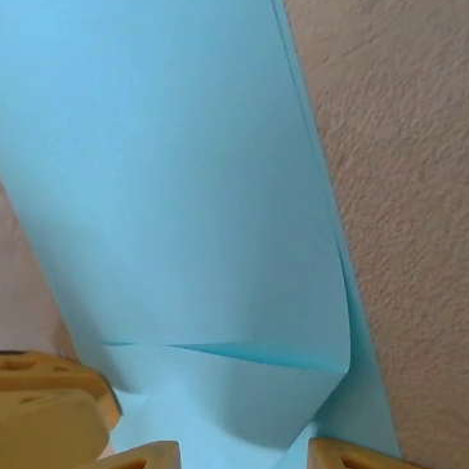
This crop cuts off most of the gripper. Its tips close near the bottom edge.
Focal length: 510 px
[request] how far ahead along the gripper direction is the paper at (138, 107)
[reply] 2.4 centimeters
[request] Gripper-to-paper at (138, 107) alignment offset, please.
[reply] Left: 1.9 centimeters, up: 5.9 centimeters
